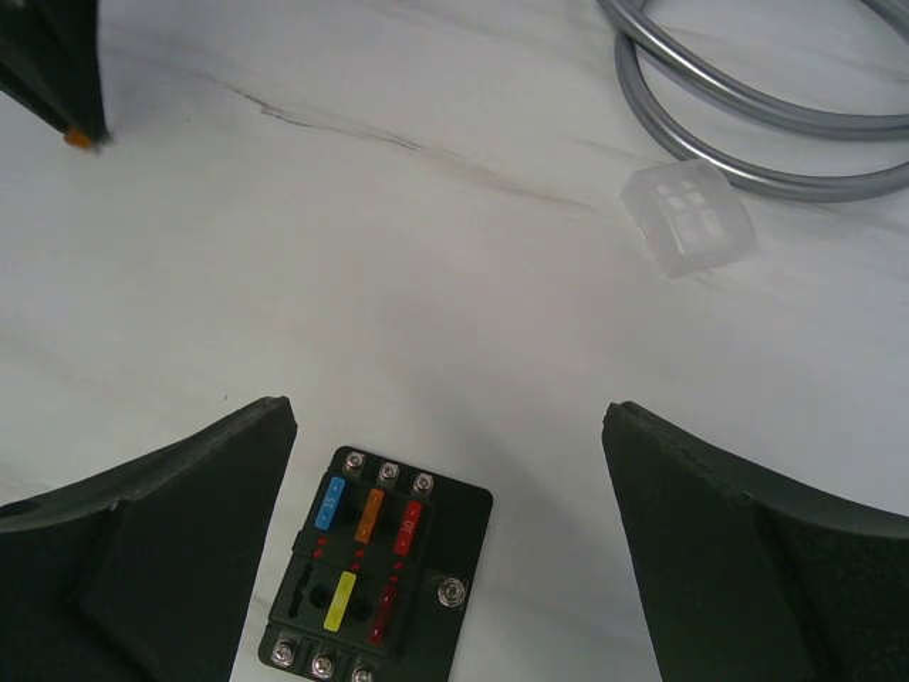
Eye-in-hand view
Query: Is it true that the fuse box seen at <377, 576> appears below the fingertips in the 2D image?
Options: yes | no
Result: yes
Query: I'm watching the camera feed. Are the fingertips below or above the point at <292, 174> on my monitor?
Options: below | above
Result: below
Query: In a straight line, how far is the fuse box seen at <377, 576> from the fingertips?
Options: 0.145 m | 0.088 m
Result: 0.088 m
